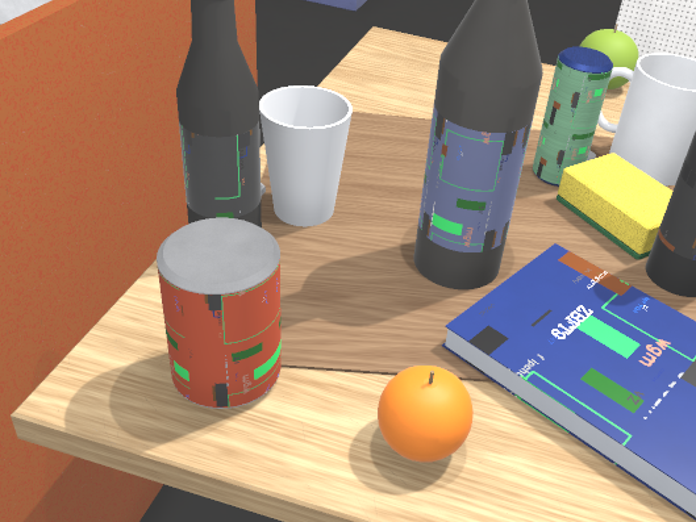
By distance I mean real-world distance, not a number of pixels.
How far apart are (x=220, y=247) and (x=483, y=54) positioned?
0.716 feet

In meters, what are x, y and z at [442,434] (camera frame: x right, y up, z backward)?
(0.058, -0.106, -0.463)

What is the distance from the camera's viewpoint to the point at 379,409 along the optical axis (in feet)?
1.595

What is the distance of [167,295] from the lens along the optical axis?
1.546 ft

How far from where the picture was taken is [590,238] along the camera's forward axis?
2.280 feet

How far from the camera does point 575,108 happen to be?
2.305 ft

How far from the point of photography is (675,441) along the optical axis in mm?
486

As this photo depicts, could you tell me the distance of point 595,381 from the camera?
525 mm

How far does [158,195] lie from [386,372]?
0.553 m

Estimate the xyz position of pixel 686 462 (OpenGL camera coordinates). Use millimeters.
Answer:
(219, -131, -473)

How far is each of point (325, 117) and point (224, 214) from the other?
13.4cm

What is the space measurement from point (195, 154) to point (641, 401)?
14.72 inches

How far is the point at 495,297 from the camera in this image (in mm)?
591

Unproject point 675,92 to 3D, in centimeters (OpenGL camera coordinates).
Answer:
(32.2, 16.6, -71.2)

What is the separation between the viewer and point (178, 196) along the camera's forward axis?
1059 millimetres

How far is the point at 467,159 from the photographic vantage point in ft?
1.810
